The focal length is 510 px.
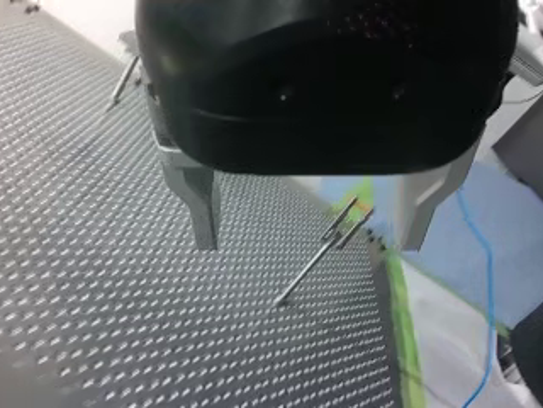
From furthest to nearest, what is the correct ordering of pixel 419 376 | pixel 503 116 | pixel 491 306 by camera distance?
pixel 503 116 > pixel 491 306 > pixel 419 376

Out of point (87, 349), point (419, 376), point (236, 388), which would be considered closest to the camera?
point (87, 349)

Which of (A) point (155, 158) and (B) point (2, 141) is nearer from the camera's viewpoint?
(B) point (2, 141)

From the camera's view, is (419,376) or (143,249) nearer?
(143,249)

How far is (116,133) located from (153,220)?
0.183 meters

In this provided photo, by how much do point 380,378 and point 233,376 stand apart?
24.1cm

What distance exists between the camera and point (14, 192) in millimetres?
522

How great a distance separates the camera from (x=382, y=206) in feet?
4.183

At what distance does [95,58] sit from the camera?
898 millimetres

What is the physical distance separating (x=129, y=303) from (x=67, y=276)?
0.209 feet

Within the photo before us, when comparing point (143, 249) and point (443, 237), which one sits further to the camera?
point (443, 237)

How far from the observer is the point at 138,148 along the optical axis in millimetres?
743

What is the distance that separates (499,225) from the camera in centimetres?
134.8

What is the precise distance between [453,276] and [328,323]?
633 mm

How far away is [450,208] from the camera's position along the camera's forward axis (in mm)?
1335

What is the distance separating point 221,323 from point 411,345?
355 millimetres

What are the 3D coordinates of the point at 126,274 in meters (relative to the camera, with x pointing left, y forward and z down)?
(0.149, 0.527, 0.072)

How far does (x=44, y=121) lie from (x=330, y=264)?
463 millimetres

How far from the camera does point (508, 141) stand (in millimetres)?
1574

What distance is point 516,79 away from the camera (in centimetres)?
152.2

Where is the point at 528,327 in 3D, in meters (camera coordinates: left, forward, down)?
(-0.526, 1.057, 0.252)

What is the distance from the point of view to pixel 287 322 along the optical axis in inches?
24.83

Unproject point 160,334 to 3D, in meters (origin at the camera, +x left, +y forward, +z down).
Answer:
(0.106, 0.490, 0.124)
